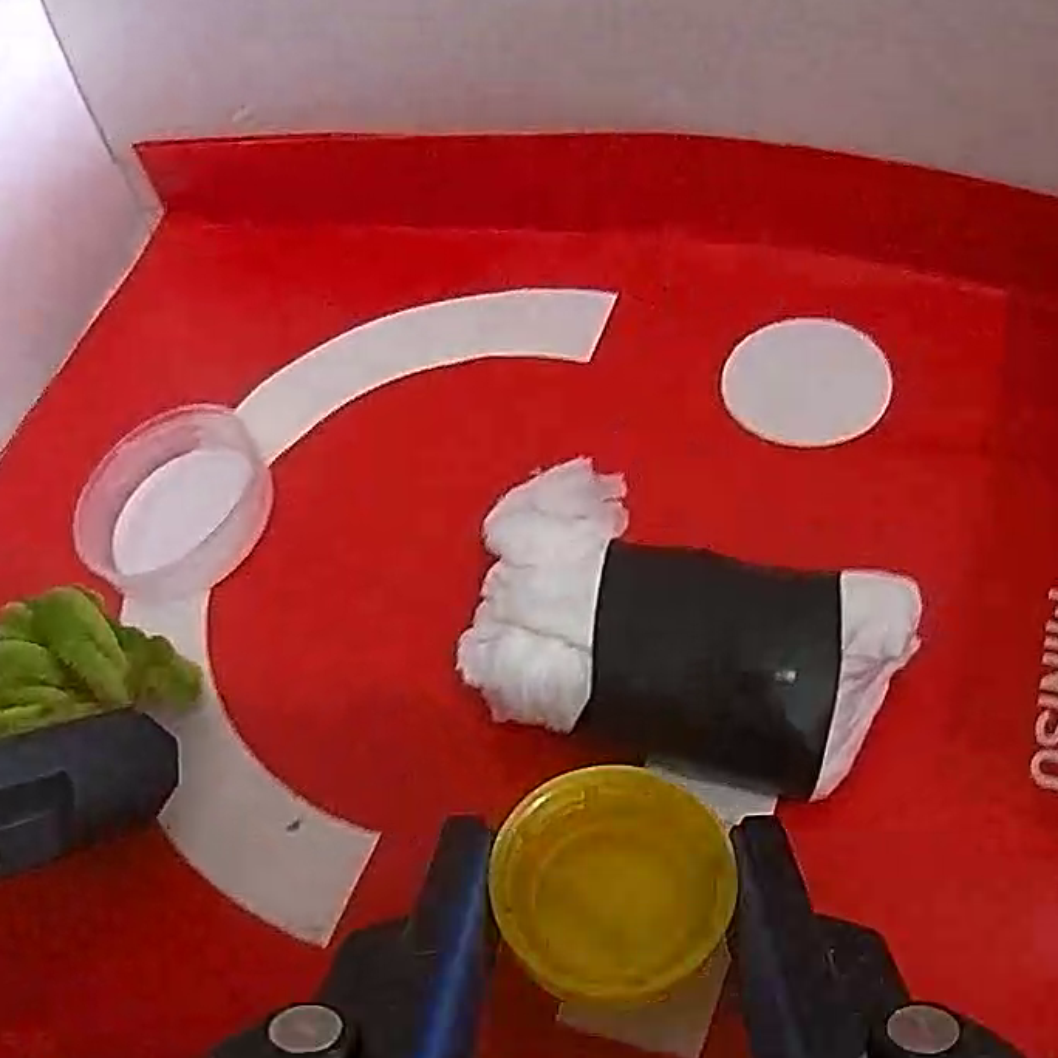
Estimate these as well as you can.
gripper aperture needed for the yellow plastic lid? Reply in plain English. The yellow plastic lid is roughly 0.031 m across.
